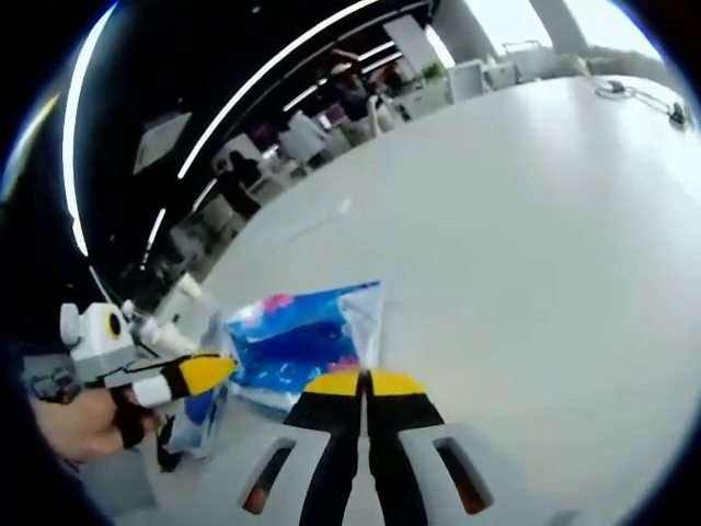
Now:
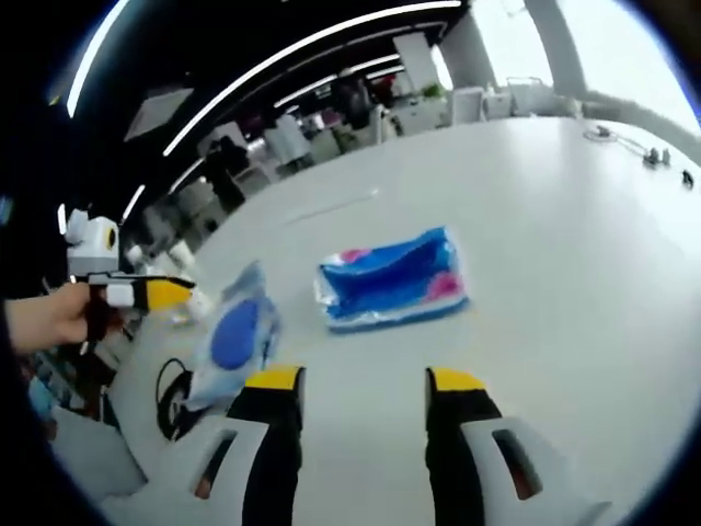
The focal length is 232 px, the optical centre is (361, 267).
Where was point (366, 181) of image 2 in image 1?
[342, 192]
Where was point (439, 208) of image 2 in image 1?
[401, 232]
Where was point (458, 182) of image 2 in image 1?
[436, 183]
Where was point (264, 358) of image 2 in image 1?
[211, 422]
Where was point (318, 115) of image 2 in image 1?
[322, 115]
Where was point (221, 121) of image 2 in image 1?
[230, 136]
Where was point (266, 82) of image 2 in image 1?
[266, 92]
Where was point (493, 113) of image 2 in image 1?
[499, 84]
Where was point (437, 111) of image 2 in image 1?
[441, 91]
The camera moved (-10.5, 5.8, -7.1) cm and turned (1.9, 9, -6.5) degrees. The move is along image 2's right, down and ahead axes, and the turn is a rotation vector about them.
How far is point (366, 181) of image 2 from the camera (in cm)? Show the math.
Same point in image 1: (342, 192)
Lens distortion: small
Without the rotation = (342, 192) rotated by (-1.9, -9, 6.5) degrees = (313, 195)
Disparity in x = 313 - 366 = -53 px
Pixels from centre = 313 - 361 = -48 px
Depth = (focal length * move right - pixels from centre * move ahead) / disparity = (232 * (-10.5) - (-48) * (-7.1)) / (-53) = (-2436 - 340.8) / (-53) = -2776.8 / (-53) = 52.4 cm
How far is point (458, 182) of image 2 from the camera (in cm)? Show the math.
Same point in image 1: (436, 183)
Lens distortion: too large to triangulate
Depth: about 35.9 cm
